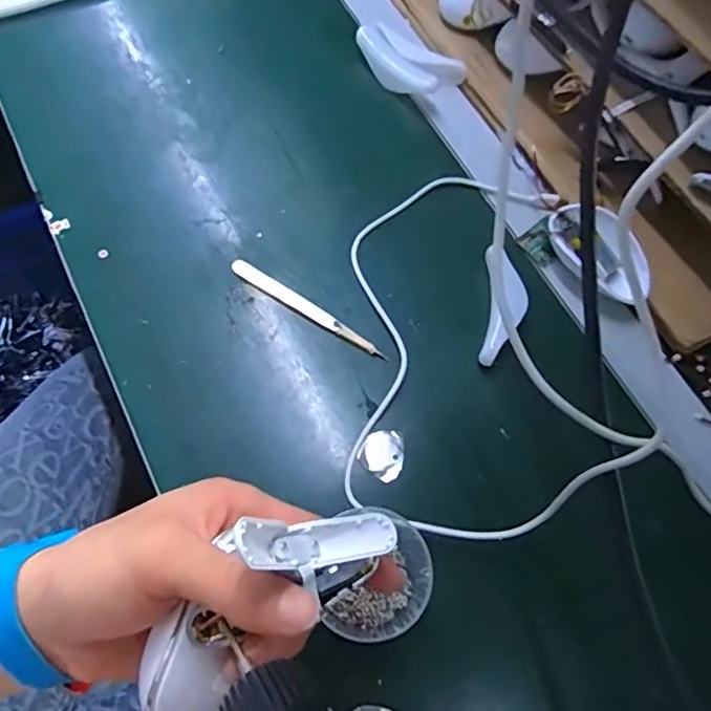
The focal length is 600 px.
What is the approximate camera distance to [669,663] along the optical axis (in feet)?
1.159

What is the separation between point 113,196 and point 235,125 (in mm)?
111

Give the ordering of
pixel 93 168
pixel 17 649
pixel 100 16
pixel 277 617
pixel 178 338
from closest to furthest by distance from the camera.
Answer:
pixel 277 617 < pixel 17 649 < pixel 178 338 < pixel 93 168 < pixel 100 16

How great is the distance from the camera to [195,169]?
1.506ft

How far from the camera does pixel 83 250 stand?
0.427m

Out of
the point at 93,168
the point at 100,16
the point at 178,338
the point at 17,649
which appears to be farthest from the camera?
the point at 100,16

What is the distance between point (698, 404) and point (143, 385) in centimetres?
37.0

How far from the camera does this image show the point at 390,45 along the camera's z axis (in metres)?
0.486

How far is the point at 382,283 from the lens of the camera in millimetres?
424

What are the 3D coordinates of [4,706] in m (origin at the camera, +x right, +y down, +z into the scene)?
(-0.234, 0.234, 0.399)

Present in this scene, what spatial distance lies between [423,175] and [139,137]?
223 millimetres

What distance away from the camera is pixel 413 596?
12.86 inches

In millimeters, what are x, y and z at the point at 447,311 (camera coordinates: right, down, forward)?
(63, -30, 411)

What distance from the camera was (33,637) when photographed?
0.239 meters

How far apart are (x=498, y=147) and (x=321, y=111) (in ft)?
0.477

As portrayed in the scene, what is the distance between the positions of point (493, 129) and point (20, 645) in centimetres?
46.5

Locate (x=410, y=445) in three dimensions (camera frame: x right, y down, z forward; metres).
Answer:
(0.036, 0.059, 0.395)

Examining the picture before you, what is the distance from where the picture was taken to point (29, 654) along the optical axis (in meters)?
0.248

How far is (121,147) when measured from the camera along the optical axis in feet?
1.515

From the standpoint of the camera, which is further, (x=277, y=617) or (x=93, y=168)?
(x=93, y=168)

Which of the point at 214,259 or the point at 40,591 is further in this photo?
the point at 214,259

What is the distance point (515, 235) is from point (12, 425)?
492 mm

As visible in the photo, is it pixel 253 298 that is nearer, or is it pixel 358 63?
pixel 253 298
